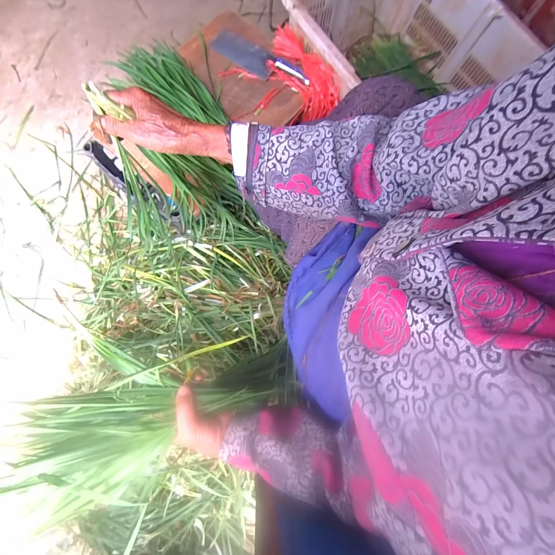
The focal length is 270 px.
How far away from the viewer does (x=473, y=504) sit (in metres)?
0.14

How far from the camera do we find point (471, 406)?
163mm

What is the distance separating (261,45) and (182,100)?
0.29 meters

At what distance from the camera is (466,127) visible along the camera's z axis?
8.91 inches

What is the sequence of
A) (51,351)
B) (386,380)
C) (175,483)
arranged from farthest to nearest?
1. (51,351)
2. (175,483)
3. (386,380)

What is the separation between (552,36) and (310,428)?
164.9 cm

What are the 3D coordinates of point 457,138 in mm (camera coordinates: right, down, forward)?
(157, -121, 233)

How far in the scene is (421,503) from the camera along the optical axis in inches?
6.73

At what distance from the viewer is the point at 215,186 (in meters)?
0.59

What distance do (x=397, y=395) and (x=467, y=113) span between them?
24.4cm

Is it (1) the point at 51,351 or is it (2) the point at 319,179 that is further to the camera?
(1) the point at 51,351

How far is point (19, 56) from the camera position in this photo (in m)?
1.08

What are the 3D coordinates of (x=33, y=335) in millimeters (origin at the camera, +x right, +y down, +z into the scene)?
(-731, 174, 802)

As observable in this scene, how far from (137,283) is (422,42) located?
1.19 m

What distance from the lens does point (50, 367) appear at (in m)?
0.79

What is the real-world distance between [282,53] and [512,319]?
0.85 metres

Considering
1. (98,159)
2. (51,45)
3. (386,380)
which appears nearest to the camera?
(386,380)

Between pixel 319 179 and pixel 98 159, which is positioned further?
pixel 98 159

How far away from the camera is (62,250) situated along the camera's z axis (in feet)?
2.85

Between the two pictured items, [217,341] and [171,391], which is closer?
[171,391]

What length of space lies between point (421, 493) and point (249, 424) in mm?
268

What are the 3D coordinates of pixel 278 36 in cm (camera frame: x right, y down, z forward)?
(0.2, -63.0, 69.9)

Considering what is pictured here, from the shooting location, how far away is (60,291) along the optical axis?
0.84 metres
